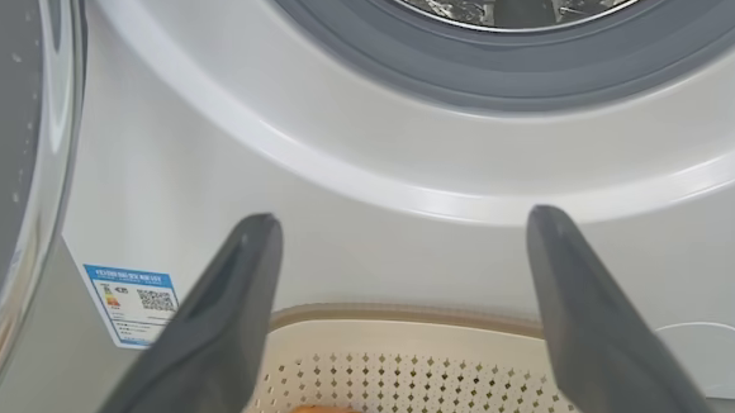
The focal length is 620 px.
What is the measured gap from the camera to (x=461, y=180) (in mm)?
400

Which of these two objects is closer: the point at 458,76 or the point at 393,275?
the point at 458,76

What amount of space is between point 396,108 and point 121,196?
192 mm

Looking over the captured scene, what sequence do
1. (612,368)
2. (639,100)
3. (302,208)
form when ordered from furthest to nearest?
(302,208)
(639,100)
(612,368)

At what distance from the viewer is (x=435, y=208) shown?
407mm

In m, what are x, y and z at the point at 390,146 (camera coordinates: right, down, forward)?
(0.014, -0.037, 0.387)

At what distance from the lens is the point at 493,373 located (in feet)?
1.58

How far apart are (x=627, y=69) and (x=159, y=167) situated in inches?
11.20

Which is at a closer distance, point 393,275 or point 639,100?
point 639,100

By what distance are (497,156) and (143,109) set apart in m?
0.21

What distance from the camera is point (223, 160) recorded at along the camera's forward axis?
38.9cm

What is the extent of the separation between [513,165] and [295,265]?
0.554 ft

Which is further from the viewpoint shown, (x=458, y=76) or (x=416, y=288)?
(x=416, y=288)

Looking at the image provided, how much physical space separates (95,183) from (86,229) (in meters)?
0.06

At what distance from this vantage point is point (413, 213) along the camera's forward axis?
406 millimetres

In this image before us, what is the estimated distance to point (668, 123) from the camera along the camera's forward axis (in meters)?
0.35

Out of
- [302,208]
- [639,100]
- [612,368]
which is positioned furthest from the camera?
[302,208]

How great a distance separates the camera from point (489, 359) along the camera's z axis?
0.47m

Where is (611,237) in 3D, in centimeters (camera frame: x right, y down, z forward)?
(15.6, 2.0, 39.9)

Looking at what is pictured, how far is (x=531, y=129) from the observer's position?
368mm

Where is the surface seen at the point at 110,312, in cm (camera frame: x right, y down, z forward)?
(-20.6, 8.3, 53.8)

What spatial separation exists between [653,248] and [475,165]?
5.15 inches

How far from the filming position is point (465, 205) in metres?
0.41
